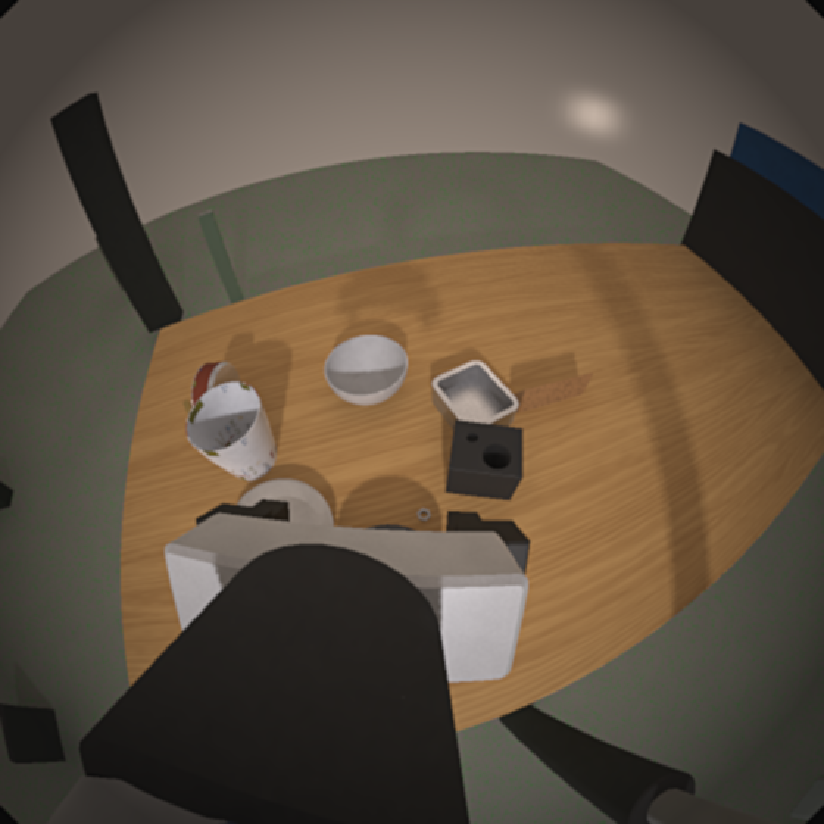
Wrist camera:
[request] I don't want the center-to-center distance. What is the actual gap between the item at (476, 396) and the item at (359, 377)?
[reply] 3.4 cm
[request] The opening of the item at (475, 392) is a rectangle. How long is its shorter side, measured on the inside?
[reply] 6.6 cm
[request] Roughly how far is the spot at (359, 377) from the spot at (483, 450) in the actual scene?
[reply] 21.4 cm
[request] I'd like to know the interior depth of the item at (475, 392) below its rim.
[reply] 2.6 cm
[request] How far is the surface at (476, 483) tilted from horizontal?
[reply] 90°
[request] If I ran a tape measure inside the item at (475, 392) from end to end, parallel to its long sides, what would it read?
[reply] 7.9 cm
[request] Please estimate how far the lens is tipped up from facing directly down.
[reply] 36°
